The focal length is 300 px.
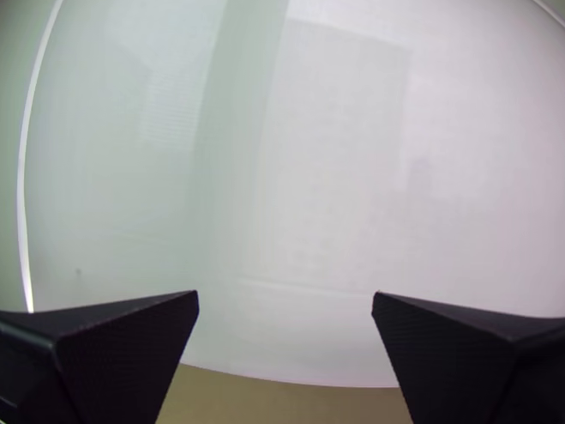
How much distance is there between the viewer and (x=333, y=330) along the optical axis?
0.596 metres

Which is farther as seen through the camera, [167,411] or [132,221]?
[132,221]

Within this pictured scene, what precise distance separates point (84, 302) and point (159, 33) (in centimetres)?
62.6

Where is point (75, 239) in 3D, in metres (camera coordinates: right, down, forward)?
(-0.462, 0.058, 0.544)

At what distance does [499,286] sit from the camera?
0.610 meters

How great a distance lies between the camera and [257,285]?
0.575 metres

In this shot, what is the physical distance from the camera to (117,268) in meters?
0.556

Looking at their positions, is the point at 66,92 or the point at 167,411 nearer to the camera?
the point at 167,411

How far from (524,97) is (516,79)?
0.171 ft

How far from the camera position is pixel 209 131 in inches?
21.02

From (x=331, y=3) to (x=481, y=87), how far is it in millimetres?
395

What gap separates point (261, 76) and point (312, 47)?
120mm

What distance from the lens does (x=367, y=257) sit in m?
0.579

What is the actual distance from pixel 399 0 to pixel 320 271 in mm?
633

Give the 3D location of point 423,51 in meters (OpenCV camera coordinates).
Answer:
(0.306, -0.354, 0.526)

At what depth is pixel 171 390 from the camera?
0.497m

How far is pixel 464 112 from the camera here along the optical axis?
54.8 cm

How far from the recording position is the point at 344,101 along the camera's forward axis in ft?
1.765

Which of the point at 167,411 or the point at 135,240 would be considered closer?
the point at 167,411

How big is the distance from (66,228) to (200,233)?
0.332 meters

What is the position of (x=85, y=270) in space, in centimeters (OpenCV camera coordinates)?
(-44.6, 12.9, 55.3)
